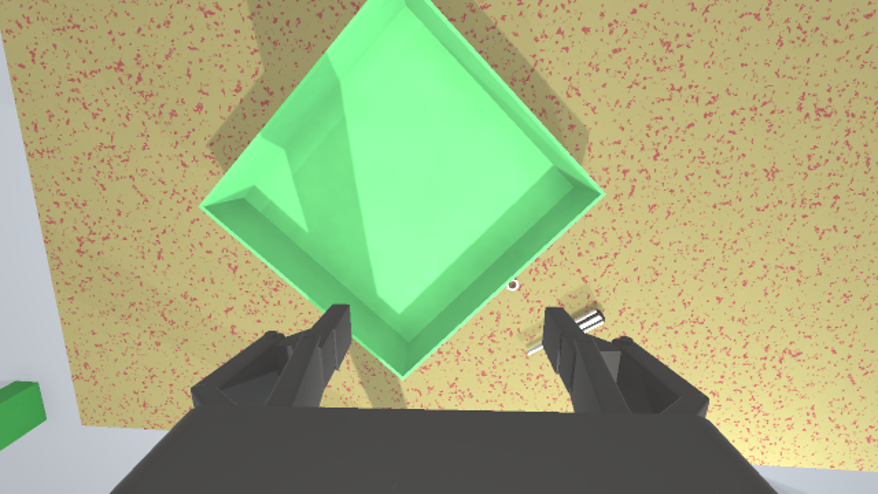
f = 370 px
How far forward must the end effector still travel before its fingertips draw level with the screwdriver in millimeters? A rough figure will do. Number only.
303
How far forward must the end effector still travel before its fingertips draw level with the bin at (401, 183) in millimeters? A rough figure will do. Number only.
321
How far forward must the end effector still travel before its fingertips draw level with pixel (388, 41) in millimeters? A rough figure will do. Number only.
325
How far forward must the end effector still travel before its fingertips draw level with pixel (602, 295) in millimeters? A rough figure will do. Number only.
324
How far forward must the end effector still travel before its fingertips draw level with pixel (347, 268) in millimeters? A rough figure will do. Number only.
316
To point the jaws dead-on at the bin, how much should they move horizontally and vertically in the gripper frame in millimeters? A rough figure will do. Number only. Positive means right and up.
-60, +32
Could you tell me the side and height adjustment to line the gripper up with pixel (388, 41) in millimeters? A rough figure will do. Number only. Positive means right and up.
-71, +196
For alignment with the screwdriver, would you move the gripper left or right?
right
